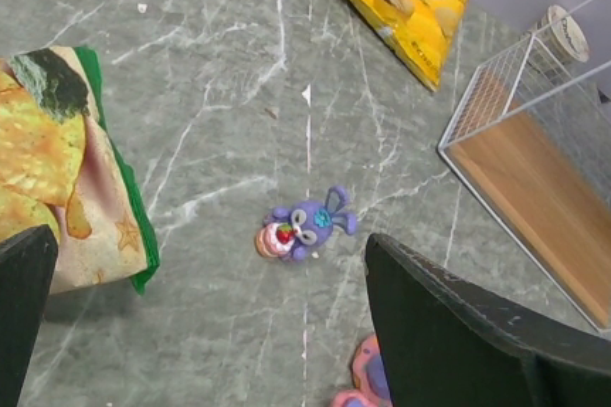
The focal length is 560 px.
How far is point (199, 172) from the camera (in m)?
0.443
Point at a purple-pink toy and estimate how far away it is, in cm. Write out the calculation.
Position in the image: (292, 231)
Endpoints: (296, 204), (313, 249)
Size in the image = √((313 - 296)² + (249 - 204)²) = 48 px
Physical size ≈ 3.9 cm
Distance from the camera = focal length · physical size / size in the image = 560 · 3.9 / 48 = 45.5 cm
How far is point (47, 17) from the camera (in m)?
0.425
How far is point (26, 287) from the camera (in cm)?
13.0
